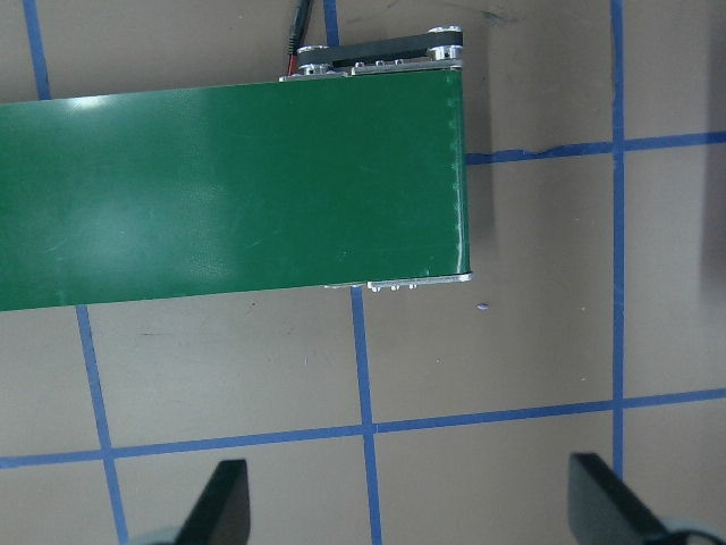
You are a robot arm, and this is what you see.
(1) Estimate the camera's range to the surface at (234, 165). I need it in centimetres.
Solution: The camera is 38.0cm from the surface at (234, 165).
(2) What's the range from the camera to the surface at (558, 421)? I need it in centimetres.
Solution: Somewhere near 50.2cm.
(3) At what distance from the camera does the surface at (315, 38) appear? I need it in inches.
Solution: Close to 17.0in.
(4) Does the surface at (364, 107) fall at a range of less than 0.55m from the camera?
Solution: yes
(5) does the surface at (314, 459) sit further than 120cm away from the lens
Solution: no
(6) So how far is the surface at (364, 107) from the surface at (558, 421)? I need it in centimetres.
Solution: ~34.4cm
